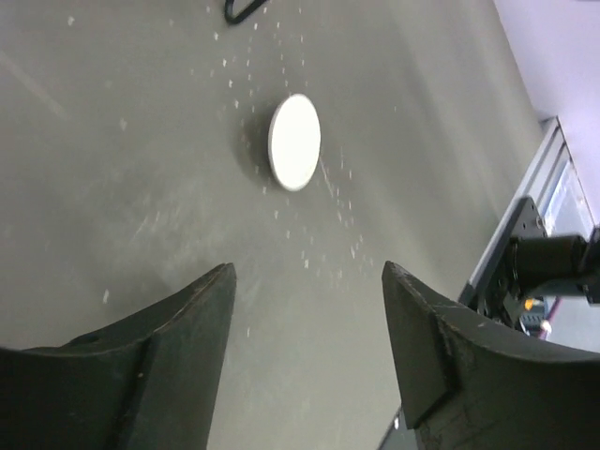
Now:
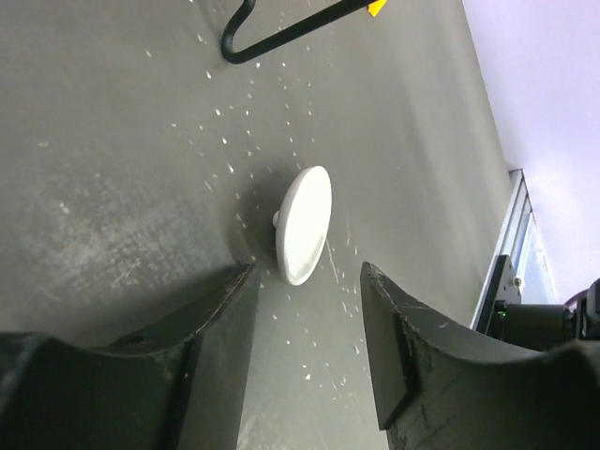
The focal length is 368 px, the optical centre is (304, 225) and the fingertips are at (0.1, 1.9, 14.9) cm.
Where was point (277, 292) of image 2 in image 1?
[276, 196]
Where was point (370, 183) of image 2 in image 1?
[364, 121]
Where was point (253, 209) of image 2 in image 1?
[254, 133]
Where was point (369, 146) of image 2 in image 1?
[364, 91]
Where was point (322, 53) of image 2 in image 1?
[313, 13]
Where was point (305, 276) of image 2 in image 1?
[300, 184]
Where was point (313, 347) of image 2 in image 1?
[311, 242]
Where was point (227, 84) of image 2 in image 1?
[230, 42]
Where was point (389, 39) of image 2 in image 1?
out of view
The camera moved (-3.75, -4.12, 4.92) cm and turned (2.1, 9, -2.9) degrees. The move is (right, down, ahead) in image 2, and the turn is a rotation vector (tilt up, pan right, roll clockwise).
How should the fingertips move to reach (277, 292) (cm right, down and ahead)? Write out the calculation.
In image 1: (276, 196)
Lens distortion: small
Without the rotation = (276, 196) rotated by (-2.1, -9, 2.9) degrees = (218, 206)
Disparity in y = 206 − 292 = -86 px
Pixels from centre = 206 − 225 = -19 px
Depth = (focal length × move down − pixels from centre × move ahead) / disparity = (368 × (-4.12) − (-19) × 4.92) / (-86) = (-1516.16 − (-93.48)) / (-86) = -1422.68 / (-86) = 16.5 cm
Right of the camera = (x − centre x) × depth / focal length = (277 − 304) × 16.5 / 368 = -1.2 cm
Down from the camera = (y − centre y) × depth / focal length = (292 − 225) × 16.5 / 368 = 3.0 cm
From the fingertips = (right, down, depth) − fingertips = (-1.2, 3.0, 16.5) − (0.1, 1.9, 14.9) = (-1.3, 1.1, 1.6) cm
Is that point where the fingertips would close? no
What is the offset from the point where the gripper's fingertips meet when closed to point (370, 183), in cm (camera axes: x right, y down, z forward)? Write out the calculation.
In image 1: (364, 121)
Lens distortion: small
Without the rotation = (364, 121) rotated by (-2.1, -9, 2.9) degrees = (310, 138)
Disparity in x = 310 − 370 = -60 px
Pixels from centre = 310 − 304 = 6 px
Depth = (focal length × move right − pixels from centre × move ahead) / disparity = (368 × (-3.75) − 6 × 4.92) / (-60) = (-1380 − 29.52) / (-60) = -1409.52 / (-60) = 23.5 cm
Right of the camera = (x − centre x) × depth / focal length = (370 − 304) × 23.5 / 368 = 4.2 cm
Down from the camera = (y − centre y) × depth / focal length = (183 − 225) × 23.5 / 368 = -2.7 cm
From the fingertips = (right, down, depth) − fingertips = (4.2, -2.7, 23.5) − (0.1, 1.9, 14.9) = (4.1, -4.6, 8.6) cm
Is that point where the fingertips would close? no
